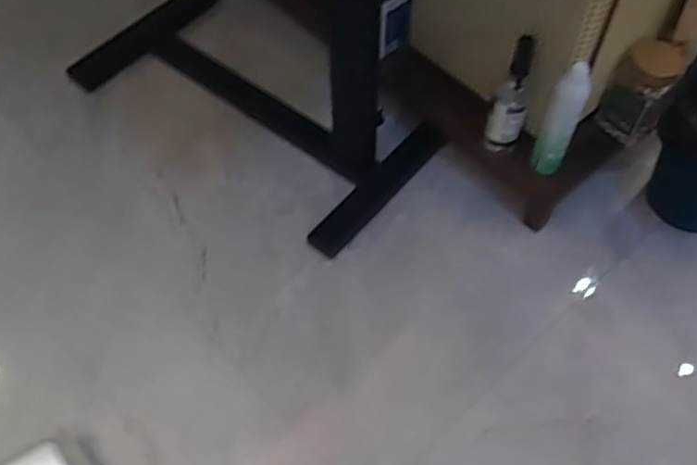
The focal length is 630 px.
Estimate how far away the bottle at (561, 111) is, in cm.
113.8
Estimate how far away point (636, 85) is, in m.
1.173
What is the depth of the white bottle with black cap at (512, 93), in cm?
116.3
